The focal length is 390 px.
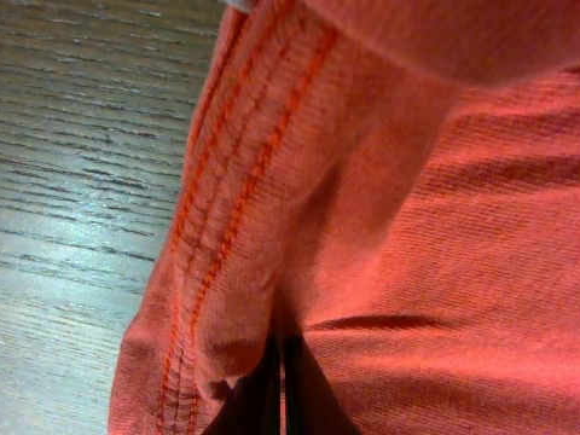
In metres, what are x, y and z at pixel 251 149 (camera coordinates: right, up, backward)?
(-0.007, 0.012, -0.068)

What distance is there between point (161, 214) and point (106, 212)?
1.3 cm

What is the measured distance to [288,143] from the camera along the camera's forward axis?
2.60 inches

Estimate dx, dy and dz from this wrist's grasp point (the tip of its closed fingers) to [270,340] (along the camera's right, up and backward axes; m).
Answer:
(-0.003, 0.006, 0.007)

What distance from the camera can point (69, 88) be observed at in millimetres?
75

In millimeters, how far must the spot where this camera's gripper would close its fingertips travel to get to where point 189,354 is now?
24

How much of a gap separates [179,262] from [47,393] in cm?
9.0

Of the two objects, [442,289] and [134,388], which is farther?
[134,388]

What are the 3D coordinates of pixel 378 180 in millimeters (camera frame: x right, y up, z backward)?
(16, 7, -71)

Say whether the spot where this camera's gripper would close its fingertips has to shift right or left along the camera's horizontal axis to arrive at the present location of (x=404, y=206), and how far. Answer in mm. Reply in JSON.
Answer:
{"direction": "right", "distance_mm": 23}

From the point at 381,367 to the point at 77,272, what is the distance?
3.15 inches

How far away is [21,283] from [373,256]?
9.5 centimetres

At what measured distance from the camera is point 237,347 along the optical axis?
87 millimetres

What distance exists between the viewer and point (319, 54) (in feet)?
0.196

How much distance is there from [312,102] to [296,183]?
1.4 centimetres

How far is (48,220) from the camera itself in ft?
0.303

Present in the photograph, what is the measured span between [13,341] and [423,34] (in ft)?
0.455

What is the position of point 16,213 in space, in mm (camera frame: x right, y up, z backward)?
(-66, 1, -93)

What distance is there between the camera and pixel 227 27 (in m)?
0.064

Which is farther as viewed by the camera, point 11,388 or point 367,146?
point 11,388

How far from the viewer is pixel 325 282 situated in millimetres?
83

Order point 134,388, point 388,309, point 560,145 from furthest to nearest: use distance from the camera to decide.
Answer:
point 134,388, point 388,309, point 560,145

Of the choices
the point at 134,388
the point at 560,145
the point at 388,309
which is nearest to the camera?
the point at 560,145

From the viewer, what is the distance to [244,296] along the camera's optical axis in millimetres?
81

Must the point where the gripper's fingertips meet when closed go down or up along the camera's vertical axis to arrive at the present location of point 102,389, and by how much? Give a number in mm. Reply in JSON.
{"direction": "down", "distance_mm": 22}

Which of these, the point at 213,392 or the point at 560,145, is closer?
the point at 560,145

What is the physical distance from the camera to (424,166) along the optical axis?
6.9 centimetres
